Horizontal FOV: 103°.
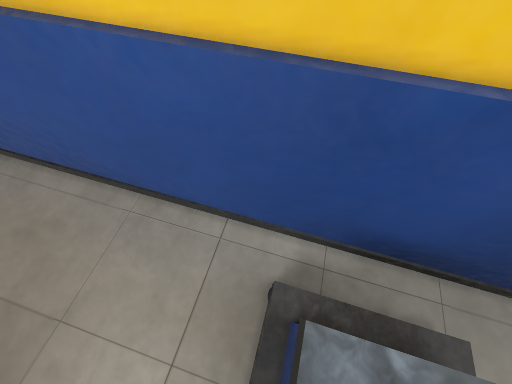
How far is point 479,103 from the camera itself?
1.171ft

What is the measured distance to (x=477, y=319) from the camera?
1.002 m

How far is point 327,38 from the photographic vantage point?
369 millimetres

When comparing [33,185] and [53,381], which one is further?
[33,185]

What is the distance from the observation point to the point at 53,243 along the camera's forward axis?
1.171 meters

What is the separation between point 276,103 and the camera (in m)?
0.474

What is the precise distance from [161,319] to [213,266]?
0.336m

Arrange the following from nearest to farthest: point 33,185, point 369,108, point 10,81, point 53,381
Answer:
point 369,108 → point 10,81 → point 53,381 → point 33,185

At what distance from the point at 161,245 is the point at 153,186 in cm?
34.3

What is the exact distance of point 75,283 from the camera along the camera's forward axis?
42.18 inches

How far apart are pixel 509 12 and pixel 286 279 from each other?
1091 millimetres

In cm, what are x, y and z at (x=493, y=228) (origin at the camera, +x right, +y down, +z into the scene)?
(74.1, 11.4, 63.6)

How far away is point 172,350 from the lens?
0.939 m

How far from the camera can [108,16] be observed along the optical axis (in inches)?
17.63

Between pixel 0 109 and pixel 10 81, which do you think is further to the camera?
pixel 0 109

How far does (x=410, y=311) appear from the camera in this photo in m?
1.017

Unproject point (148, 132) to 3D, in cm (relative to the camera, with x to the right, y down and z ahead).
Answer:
(-38.3, -21.2, 72.6)

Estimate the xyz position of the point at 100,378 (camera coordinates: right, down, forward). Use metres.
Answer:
(-0.680, 0.815, 0.891)

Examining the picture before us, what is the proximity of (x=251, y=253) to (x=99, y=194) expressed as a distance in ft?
3.474

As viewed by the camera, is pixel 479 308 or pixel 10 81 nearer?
pixel 10 81

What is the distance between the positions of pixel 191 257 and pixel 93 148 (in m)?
0.727

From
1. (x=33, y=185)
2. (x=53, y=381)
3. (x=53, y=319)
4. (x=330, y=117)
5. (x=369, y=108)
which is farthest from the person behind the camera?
(x=33, y=185)

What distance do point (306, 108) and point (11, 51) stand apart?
838 millimetres
